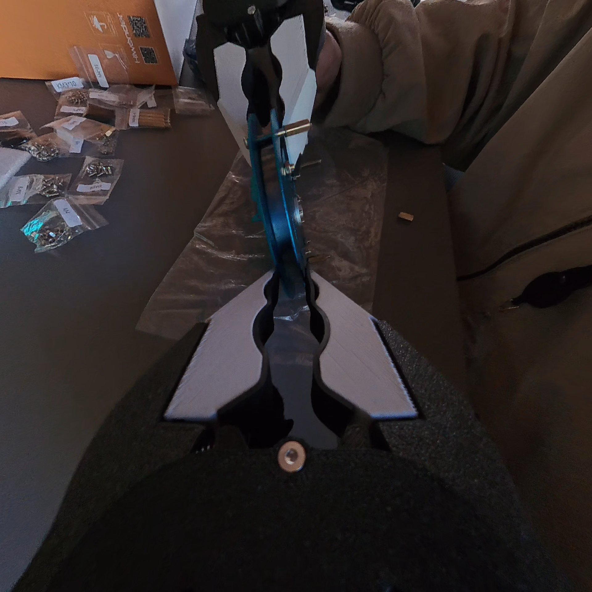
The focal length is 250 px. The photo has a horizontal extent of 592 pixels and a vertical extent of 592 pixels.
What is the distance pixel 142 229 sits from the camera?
0.229 meters

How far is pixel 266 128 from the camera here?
226 millimetres

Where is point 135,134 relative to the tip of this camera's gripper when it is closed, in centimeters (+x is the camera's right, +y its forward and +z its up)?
(-18.2, 13.0, 16.9)

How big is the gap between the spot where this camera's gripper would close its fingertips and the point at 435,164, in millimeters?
284

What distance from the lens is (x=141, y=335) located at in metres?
0.188

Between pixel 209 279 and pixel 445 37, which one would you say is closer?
pixel 209 279

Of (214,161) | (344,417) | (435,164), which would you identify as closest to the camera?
(344,417)

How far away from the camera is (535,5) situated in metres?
0.263

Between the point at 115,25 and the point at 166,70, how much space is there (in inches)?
2.14

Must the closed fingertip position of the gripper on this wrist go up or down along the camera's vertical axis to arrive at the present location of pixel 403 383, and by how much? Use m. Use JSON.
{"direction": "down", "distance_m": 0.040}

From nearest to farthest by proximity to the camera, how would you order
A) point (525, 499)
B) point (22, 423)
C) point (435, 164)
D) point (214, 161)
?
point (22, 423) → point (525, 499) → point (214, 161) → point (435, 164)

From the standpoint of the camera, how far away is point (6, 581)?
128mm

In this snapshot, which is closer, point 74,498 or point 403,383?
point 74,498

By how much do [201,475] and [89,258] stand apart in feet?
0.774

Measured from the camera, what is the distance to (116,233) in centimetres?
22.4

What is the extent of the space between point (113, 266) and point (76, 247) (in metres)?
0.039

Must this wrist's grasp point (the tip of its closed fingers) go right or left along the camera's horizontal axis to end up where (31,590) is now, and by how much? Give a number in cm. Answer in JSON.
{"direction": "left", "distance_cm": 4.1}

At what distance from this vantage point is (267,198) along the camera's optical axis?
133mm

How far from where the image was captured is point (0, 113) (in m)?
0.276

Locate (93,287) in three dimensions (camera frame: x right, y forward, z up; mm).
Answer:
(-163, 200, 7)

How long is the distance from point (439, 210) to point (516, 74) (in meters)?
0.187

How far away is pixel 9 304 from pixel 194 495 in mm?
246

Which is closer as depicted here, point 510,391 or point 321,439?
point 321,439

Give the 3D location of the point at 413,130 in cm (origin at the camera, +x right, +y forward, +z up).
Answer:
(15.0, 31.6, 21.1)

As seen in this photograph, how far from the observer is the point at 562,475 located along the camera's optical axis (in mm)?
172

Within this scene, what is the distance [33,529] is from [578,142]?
18.02 inches

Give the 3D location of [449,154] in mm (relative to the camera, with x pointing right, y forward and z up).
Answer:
(221, 358, 204)
